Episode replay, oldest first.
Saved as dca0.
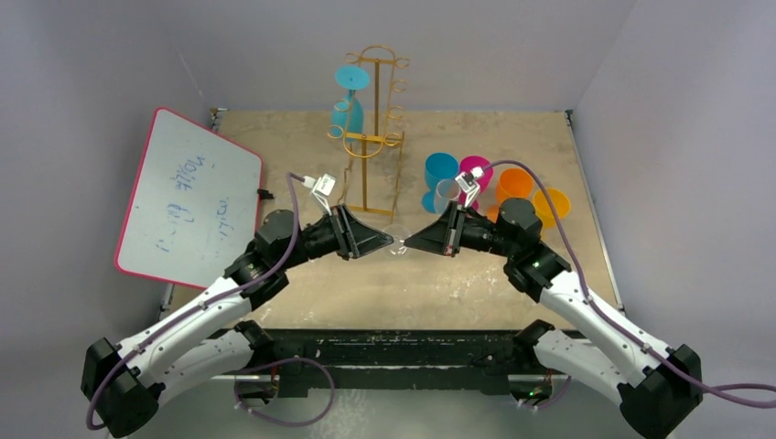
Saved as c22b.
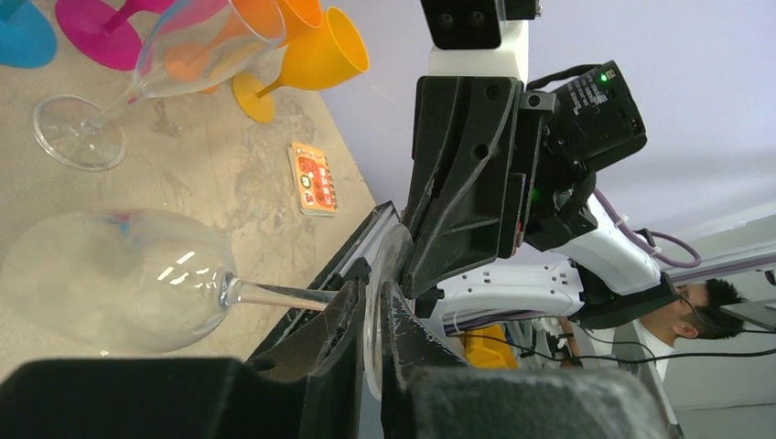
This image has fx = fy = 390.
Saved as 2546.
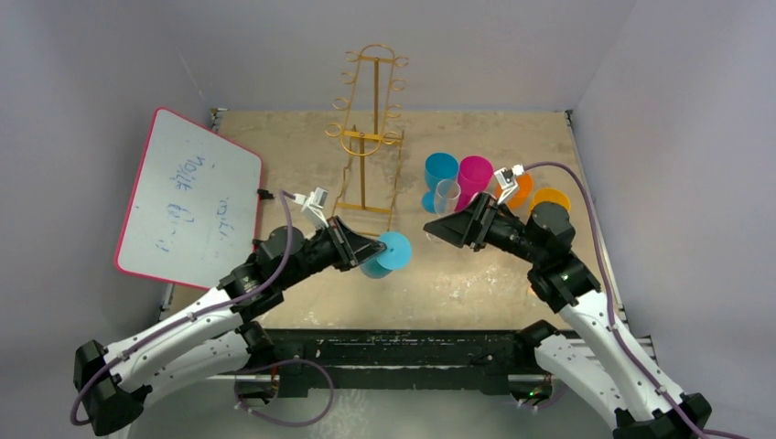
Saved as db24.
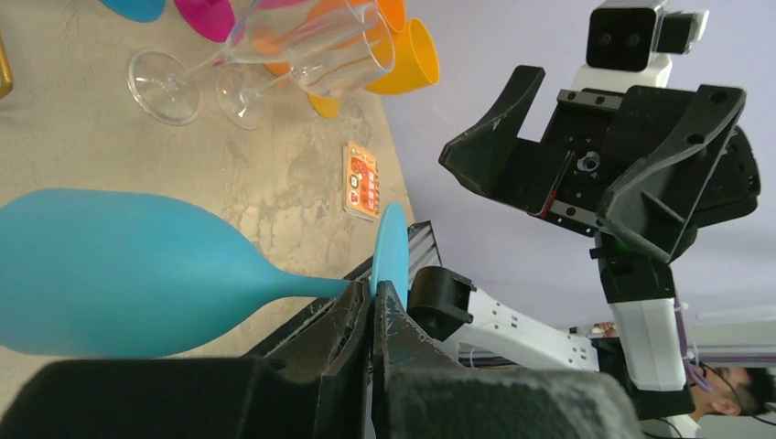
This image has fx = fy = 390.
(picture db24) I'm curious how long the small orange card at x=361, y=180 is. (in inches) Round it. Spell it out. four inches
